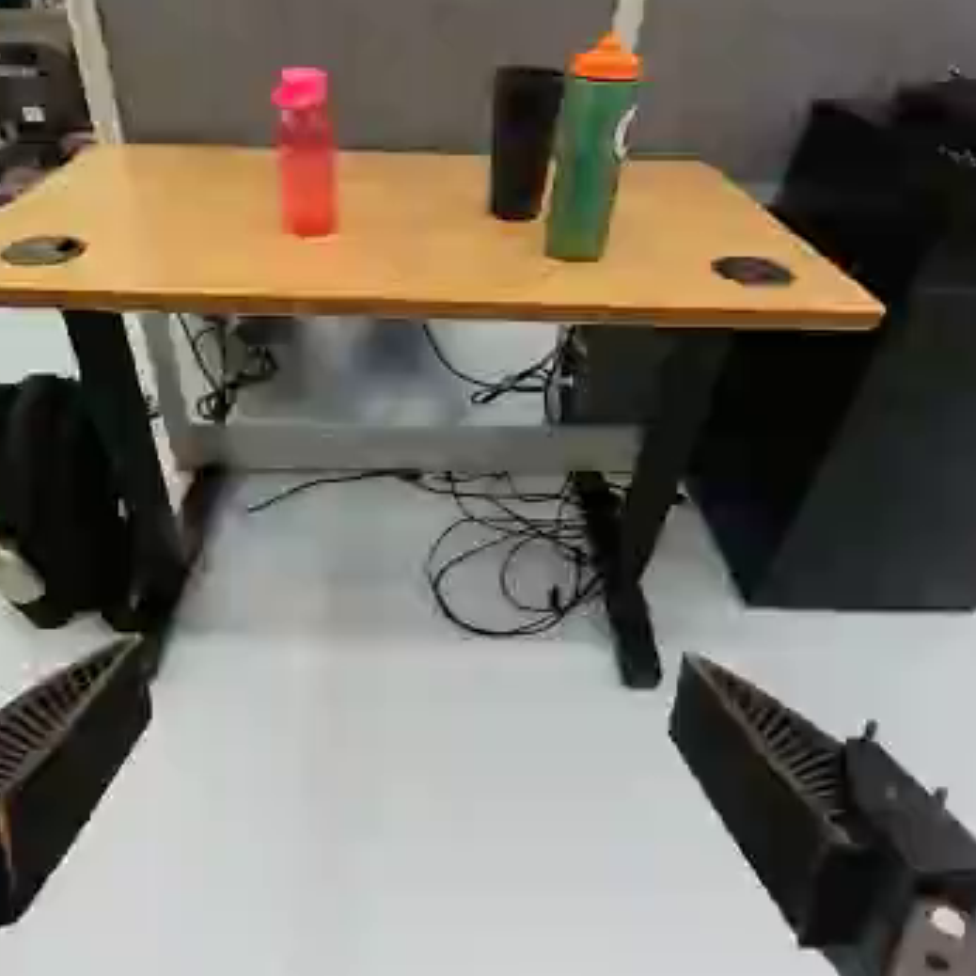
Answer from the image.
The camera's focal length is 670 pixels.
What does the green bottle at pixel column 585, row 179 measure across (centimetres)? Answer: 7.8
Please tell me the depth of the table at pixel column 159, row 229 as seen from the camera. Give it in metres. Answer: 0.850
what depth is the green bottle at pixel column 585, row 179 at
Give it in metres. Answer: 0.728
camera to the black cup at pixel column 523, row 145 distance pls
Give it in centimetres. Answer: 82.8
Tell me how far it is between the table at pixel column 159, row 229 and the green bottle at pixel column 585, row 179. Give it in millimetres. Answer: 521
